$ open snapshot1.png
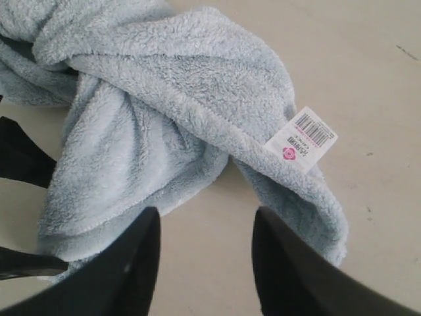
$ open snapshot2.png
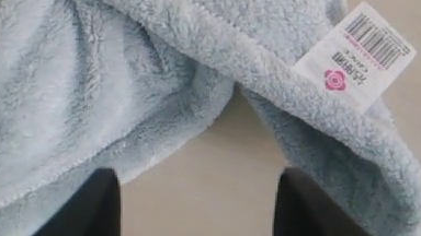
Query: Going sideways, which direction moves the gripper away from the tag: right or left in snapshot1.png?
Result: left
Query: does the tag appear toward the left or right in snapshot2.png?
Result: right
